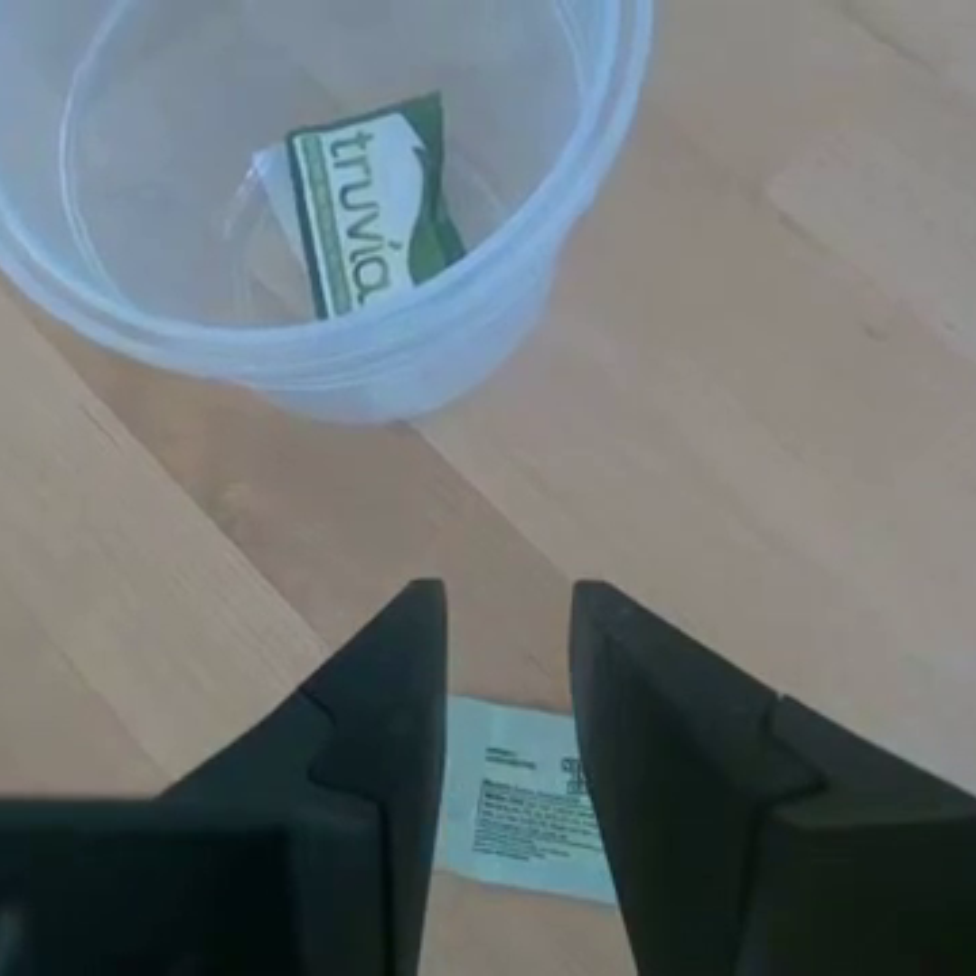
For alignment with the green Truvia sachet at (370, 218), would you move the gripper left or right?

left

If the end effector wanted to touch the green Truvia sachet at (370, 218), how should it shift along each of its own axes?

left by 2.1 cm; up by 4.2 cm; forward by 12.0 cm

